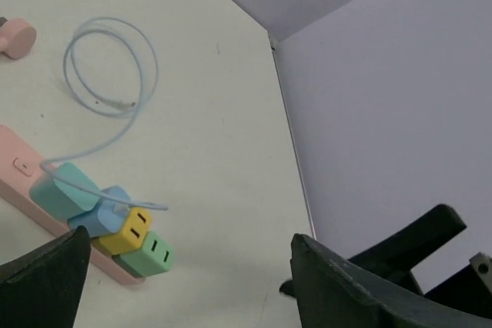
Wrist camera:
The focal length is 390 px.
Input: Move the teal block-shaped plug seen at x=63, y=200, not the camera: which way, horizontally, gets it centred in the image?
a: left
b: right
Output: b
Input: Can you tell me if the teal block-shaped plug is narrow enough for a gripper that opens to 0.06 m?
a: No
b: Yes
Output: b
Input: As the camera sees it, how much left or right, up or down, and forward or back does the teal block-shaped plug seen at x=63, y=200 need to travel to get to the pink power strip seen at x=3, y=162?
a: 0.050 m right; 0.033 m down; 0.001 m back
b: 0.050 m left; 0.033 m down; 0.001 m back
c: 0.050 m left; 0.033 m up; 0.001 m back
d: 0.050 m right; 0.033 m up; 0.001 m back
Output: c
